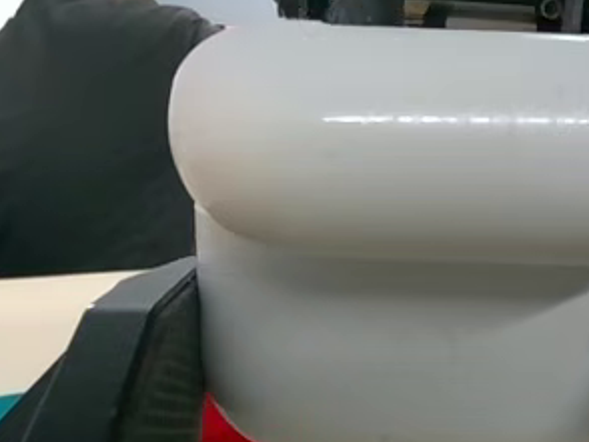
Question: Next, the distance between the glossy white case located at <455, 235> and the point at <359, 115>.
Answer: 1.5 centimetres

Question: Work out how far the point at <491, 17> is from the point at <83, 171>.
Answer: 82.7 centimetres

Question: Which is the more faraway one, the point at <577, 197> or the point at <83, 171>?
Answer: the point at <83, 171>

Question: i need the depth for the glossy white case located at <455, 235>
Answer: 7.5 centimetres

